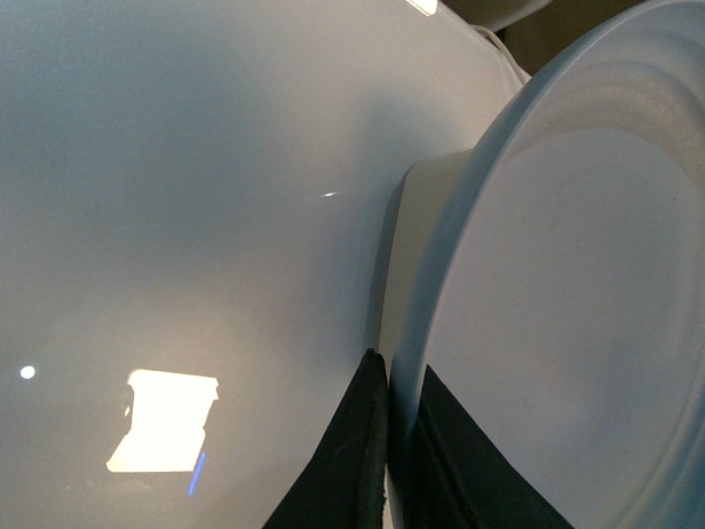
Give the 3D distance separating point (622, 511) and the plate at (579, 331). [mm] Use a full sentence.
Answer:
The vector from point (622, 511) to the plate at (579, 331) has a length of 82 millimeters.
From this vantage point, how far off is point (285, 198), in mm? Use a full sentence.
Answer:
The estimated depth of point (285, 198) from the camera is 402 millimeters.
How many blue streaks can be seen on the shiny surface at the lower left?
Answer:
There is one blue streak.
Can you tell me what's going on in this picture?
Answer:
Two dark gripper fingers are at the rim of a round, pale dish tilted above a smooth, shiny light-grey surface with bright reflections on it.
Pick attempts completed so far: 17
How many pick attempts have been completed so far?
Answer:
17 pick attempts.
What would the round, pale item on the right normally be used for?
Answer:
Holding or serving food.
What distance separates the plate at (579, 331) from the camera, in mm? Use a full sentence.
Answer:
Looking through the camera, the plate at (579, 331) is about 148 millimeters away.
